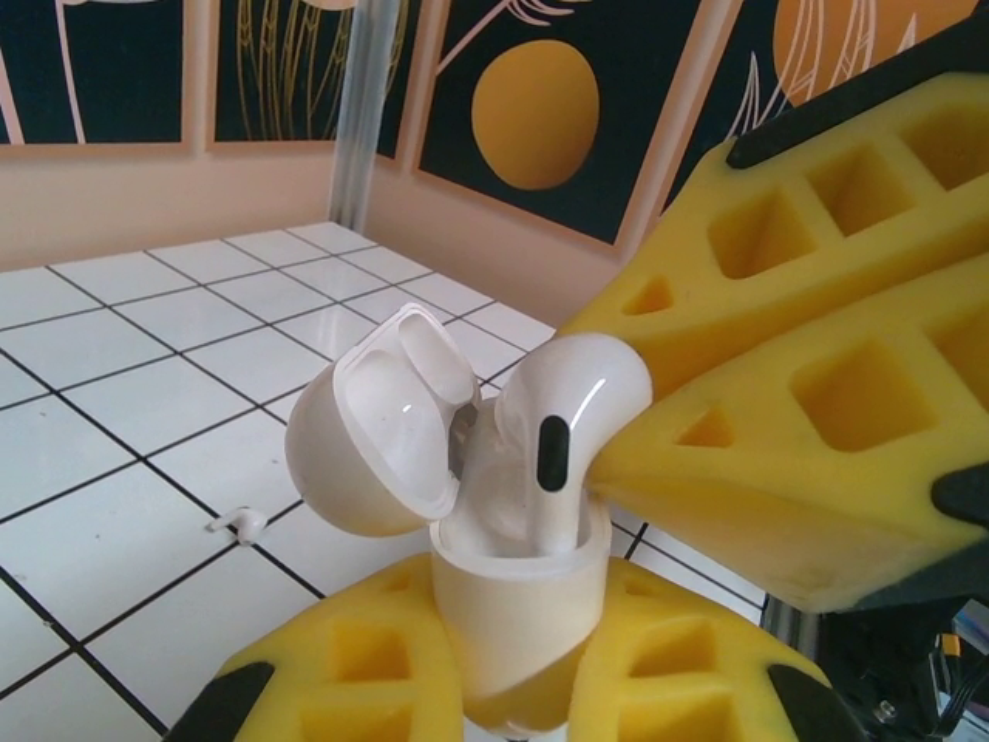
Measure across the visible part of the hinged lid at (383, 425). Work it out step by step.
Physical size ≈ 2.2 cm
Endpoints: (333, 364), (451, 509)
Size in the image = √((451 - 333)² + (509 - 364)²) = 187 px
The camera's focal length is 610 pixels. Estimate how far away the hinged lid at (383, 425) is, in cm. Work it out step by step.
Distance = focal length × physical size / size in the image = 610 × 2.2 / 187 = 7.2 cm
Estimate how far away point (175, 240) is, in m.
0.718
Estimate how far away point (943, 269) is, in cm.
6.5
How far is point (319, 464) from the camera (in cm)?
6.4
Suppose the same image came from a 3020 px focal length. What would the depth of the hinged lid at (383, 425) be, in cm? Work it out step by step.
Distance = focal length × physical size / size in the image = 3020 × 2.2 / 187 = 35.5 cm
